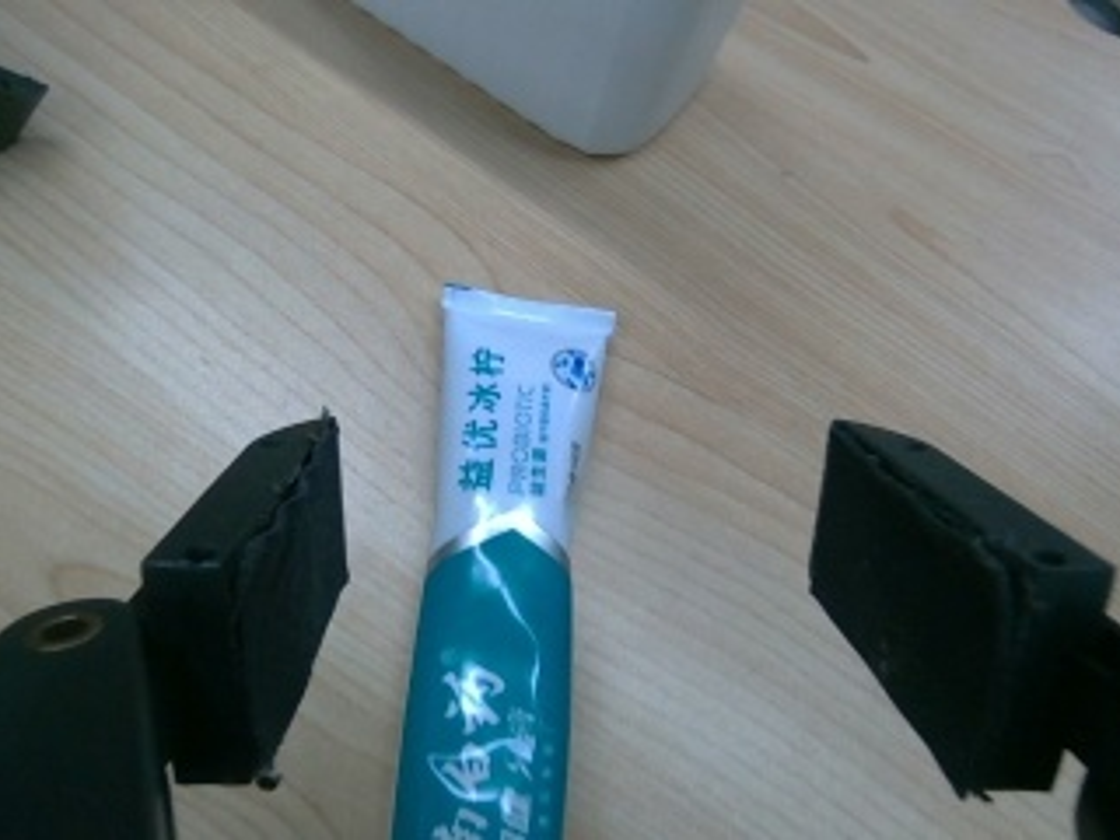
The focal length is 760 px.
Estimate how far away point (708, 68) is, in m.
0.23
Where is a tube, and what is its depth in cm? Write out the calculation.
Pixel: (502, 593)
Edges: (427, 562), (569, 576)
Size in pixels = √((569 − 427)² + (576 − 562)²) = 143 px
Real size ≈ 3.2 cm
Depth = focal length × real size ÷ size in pixels = 760 × 3.2 ÷ 143 = 17.0 cm
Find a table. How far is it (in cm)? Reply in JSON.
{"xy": [36, 404], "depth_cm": 18.4}
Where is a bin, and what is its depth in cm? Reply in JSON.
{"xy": [579, 61], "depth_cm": 19.7}
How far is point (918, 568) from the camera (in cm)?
7.7
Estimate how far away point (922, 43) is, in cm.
26.7
